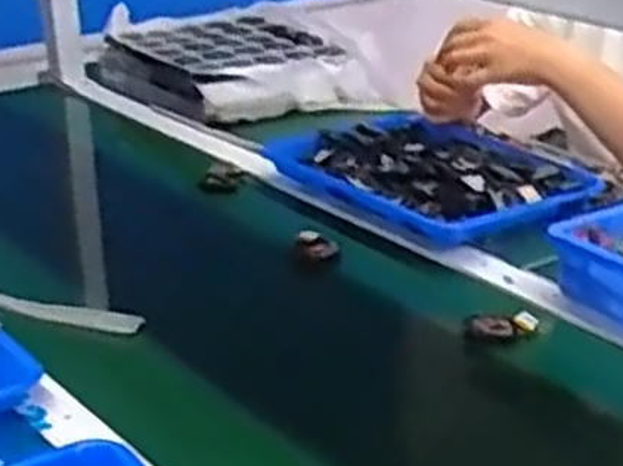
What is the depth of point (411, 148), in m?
1.160
